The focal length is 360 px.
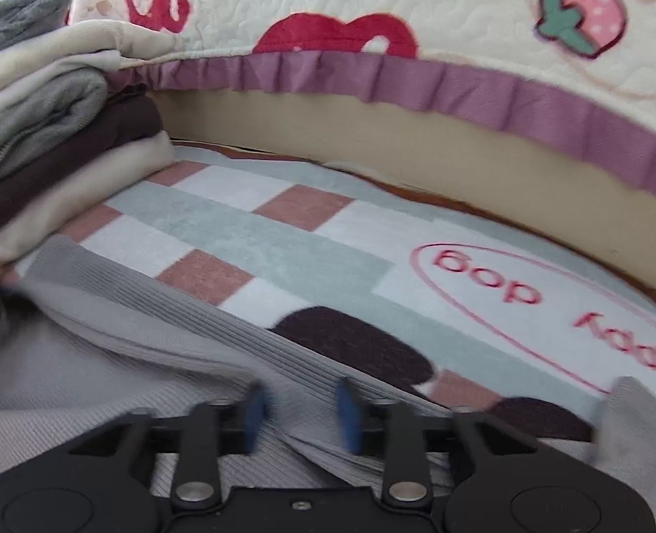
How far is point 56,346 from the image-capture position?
0.16m

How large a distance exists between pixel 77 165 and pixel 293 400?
1.185 feet

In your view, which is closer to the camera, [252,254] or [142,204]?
[252,254]

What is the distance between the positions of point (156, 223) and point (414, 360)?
26.6 centimetres

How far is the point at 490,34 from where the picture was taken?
213mm

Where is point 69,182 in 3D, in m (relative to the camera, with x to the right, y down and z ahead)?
(-0.281, -0.102, 0.320)

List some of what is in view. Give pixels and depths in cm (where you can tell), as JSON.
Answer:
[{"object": "checked bed mat", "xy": [258, 232], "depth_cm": 29.1}, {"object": "grey waffle-knit garment", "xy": [64, 406]}]

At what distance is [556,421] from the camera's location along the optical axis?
0.484 feet

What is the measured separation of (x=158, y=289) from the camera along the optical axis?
19.4cm

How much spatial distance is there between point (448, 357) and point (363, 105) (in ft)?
0.80

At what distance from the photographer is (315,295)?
9.06 inches

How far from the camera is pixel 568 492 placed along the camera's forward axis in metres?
0.05

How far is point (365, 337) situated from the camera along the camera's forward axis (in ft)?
0.66

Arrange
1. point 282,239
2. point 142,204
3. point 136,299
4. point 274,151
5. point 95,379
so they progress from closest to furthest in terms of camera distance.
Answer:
point 95,379 → point 136,299 → point 282,239 → point 142,204 → point 274,151

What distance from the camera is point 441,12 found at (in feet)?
0.74

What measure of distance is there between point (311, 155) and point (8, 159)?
0.33 m

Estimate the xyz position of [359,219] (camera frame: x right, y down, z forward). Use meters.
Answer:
(0.026, -0.038, 0.297)

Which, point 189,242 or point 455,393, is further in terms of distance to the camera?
point 189,242
